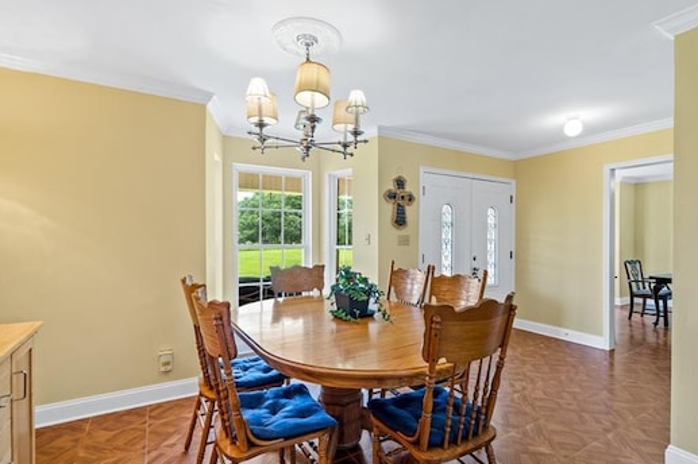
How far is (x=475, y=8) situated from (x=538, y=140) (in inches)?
124

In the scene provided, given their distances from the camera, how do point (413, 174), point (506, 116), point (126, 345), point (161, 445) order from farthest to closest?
point (413, 174) > point (506, 116) > point (126, 345) > point (161, 445)

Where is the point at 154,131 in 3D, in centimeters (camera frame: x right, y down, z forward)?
(-153, -80, 301)

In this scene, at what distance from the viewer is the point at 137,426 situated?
8.59ft

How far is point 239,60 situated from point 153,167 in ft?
3.73

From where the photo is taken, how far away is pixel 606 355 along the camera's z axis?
154 inches

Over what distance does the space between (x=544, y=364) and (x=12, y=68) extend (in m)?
5.03

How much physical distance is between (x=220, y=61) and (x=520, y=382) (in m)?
3.57

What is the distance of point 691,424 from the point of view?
1901mm

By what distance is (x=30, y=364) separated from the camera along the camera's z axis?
5.85ft

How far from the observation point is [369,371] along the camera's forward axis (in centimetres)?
142

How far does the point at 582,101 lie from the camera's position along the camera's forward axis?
3.17m

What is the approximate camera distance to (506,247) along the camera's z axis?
518 cm

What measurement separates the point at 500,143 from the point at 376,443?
13.5 ft

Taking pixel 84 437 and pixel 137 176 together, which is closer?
pixel 84 437

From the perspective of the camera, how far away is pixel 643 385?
10.2 ft

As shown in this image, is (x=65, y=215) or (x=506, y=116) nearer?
(x=65, y=215)

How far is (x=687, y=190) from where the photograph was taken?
1916 mm

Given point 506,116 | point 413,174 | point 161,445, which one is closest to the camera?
point 161,445

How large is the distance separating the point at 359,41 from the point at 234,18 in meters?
0.72

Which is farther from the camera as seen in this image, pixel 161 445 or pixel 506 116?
pixel 506 116

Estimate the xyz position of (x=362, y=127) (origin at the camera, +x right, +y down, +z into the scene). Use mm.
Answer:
(161, -1161, 4071)

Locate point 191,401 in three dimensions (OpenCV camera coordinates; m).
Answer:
(-1.26, 1.36, 3.03)
